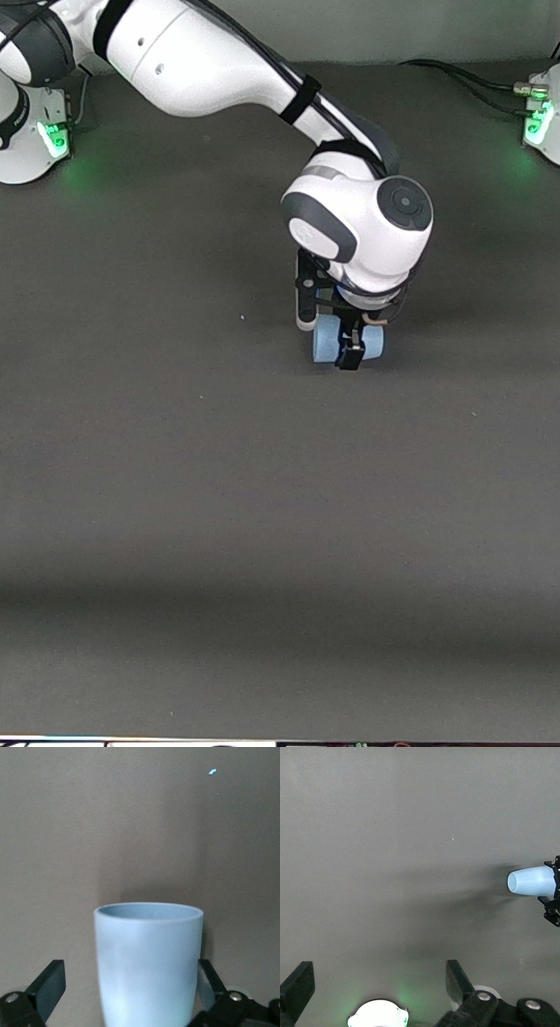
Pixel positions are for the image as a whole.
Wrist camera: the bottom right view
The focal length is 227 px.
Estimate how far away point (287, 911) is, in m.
0.570
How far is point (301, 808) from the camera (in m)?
0.498
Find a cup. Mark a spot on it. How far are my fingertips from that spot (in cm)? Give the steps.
Where the fingertips would meet: pixel (380, 975), depth: about 16.4 cm
Cup: pixel (530, 881), depth: about 49.6 cm
Ahead = object depth - fingertip depth = 49.6 - 16.4 = 33.2 cm
Right of the fingertips: about 31.0 cm
Down from the fingertips: about -8.0 cm
Straight-line distance = sqrt(ahead^2 + right^2 + down^2) = sqrt(33.2^2 + 31.0^2 + (-8.0)^2) = 46.1 cm
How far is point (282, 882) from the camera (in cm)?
54.6
